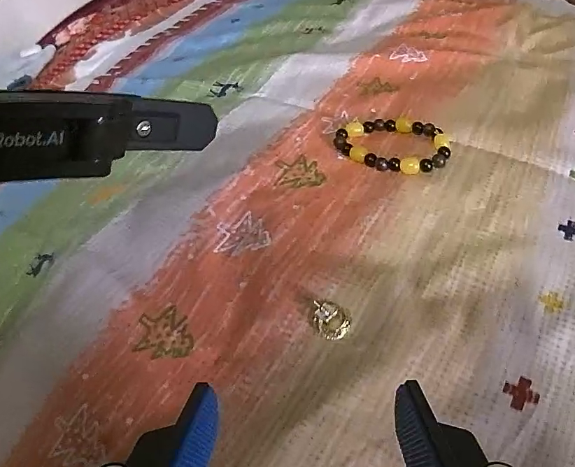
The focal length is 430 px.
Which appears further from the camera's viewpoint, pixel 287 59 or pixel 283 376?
pixel 287 59

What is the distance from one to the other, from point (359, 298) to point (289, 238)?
0.064 m

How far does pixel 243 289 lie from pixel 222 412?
0.077 m

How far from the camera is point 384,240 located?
0.261 metres

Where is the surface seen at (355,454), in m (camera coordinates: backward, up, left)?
(-0.178, -0.101, -0.031)

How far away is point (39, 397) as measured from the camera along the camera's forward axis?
0.222 m

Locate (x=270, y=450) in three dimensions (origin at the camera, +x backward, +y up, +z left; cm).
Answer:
(-18.6, -10.2, 0.9)

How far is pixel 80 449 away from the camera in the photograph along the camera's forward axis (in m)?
0.197

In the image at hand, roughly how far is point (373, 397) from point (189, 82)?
0.393 m

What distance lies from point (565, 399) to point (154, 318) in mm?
237

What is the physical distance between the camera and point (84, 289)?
0.275 metres

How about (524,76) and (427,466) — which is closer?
(427,466)

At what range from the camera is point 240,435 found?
0.194 metres

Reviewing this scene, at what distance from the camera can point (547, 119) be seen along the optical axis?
12.24 inches

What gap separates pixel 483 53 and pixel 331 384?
1.272 ft

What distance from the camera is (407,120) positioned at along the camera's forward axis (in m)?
0.336

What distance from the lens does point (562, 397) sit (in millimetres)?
172

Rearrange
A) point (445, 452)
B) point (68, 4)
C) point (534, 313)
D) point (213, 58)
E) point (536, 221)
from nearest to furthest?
point (445, 452), point (534, 313), point (536, 221), point (213, 58), point (68, 4)

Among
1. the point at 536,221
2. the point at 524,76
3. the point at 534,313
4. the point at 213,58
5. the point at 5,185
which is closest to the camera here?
the point at 534,313

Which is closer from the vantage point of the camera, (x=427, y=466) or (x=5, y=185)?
(x=427, y=466)

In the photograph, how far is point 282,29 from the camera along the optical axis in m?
0.511

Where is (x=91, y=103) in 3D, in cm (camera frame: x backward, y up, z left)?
(-9.2, 3.2, 4.6)

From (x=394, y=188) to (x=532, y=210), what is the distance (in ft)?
0.316
